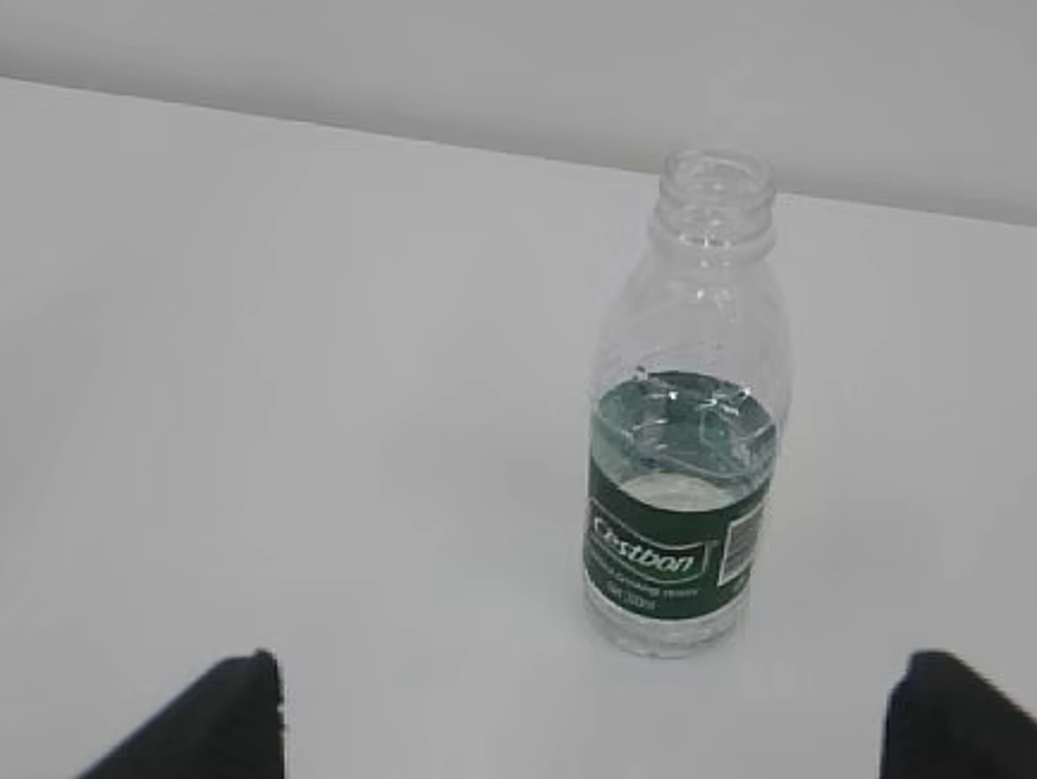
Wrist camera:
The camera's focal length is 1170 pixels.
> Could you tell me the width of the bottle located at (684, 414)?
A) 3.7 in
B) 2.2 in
B
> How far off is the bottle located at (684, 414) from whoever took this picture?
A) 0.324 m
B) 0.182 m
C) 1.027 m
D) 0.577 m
A
